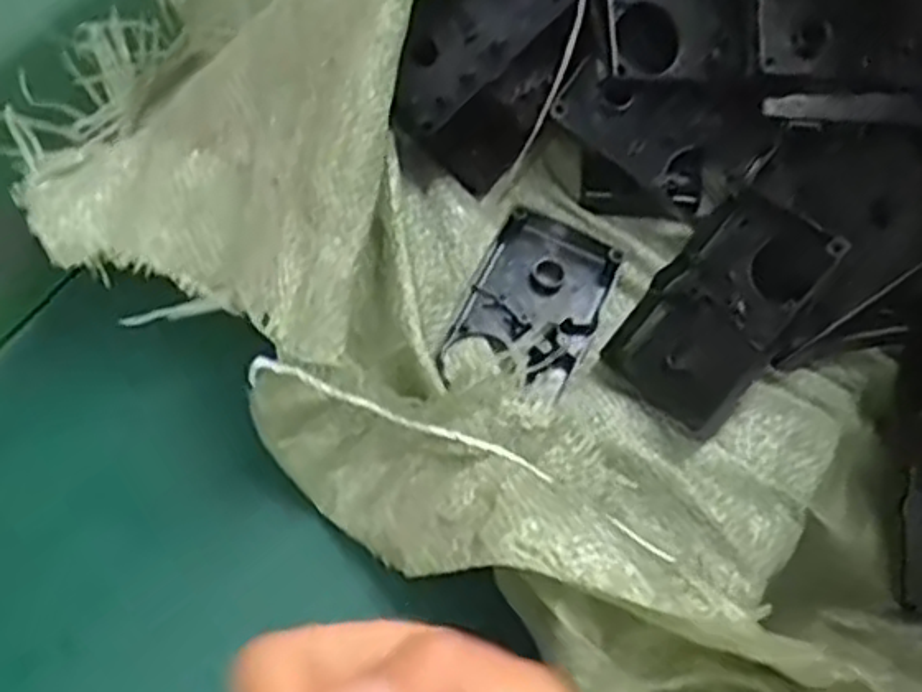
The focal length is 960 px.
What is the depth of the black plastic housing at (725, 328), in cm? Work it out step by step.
Opposite edges: (790, 211), (651, 406)
Physical size ≈ 10.8 cm
Size in the image = √((790 − 651)² + (406 − 211)²) = 239 px
Distance = focal length × physical size ÷ size in the image = 960 × 10.8 ÷ 239 = 43.4 cm
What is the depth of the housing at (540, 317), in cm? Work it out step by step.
Opposite edges: (528, 208), (445, 376)
Physical size ≈ 8.7 cm
Size in the image = √((528 − 445)² + (376 − 208)²) = 187 px
Distance = focal length × physical size ÷ size in the image = 960 × 8.7 ÷ 187 = 44.7 cm
